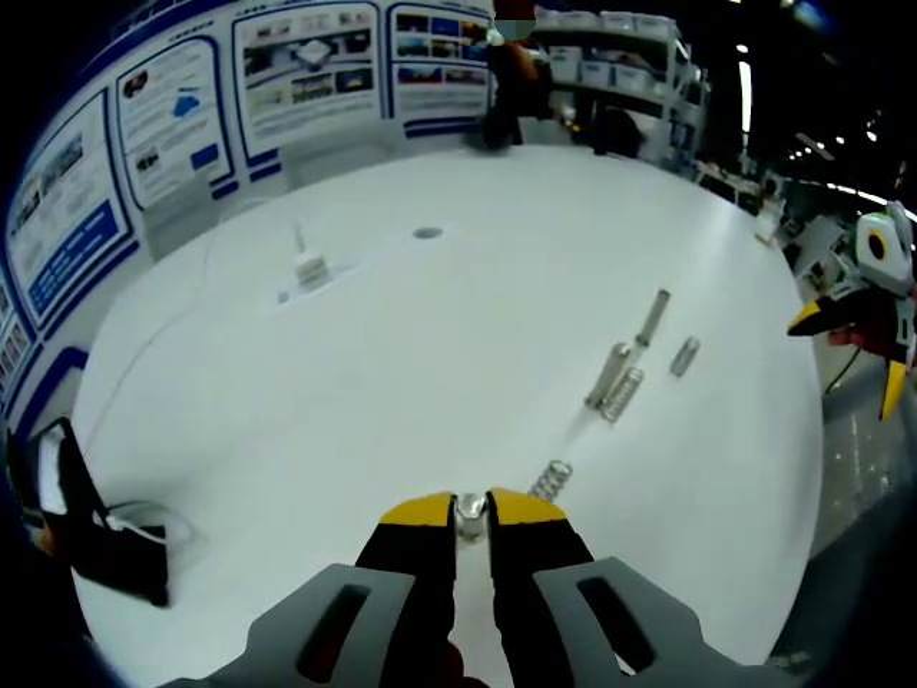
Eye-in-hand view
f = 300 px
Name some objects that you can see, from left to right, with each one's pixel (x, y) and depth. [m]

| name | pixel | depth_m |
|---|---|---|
| metal spring | [556, 475] | 0.170 |
| metal spring | [626, 387] | 0.216 |

